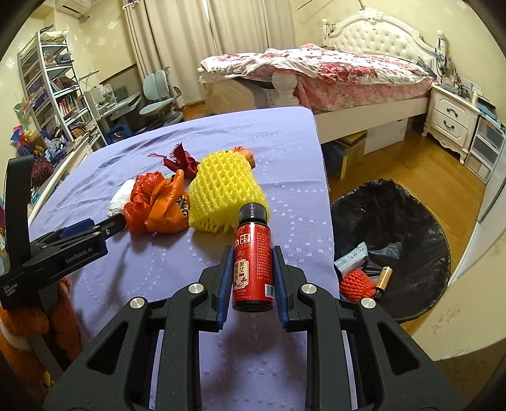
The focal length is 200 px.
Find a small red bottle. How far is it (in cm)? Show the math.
Location: (253, 253)
Edges: (233, 257), (272, 257)
Apparent size = 272 - 233 = 39 px
True size ≈ 2.2 cm
Depth = focal length · true size / apparent size = 200 · 2.2 / 39 = 11.3 cm
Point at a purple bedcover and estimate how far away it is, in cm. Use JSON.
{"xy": [269, 142], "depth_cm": 27.4}
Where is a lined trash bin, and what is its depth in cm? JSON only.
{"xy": [392, 221], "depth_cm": 33.5}
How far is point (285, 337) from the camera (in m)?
0.10
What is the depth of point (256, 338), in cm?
10.6
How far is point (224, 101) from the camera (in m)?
1.46
